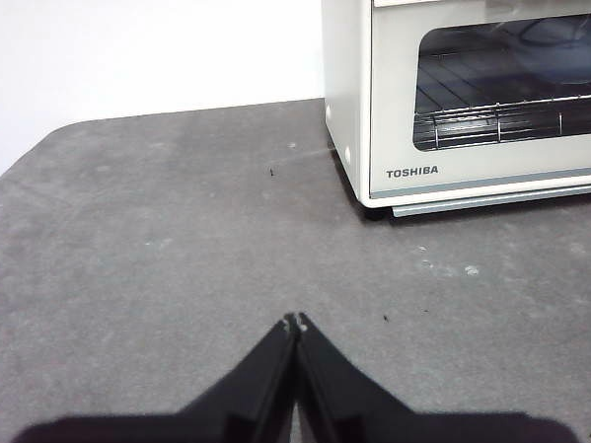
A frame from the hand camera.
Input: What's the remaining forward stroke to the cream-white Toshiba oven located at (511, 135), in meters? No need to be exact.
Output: It's 0.25m.
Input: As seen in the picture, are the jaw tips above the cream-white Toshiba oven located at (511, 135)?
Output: No.
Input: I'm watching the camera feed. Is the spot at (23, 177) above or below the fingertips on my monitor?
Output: In the shot, the spot at (23, 177) is above the fingertips.
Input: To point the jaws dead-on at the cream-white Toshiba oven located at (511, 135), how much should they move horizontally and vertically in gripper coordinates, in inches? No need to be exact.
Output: It's 7in to the right and 1in up.
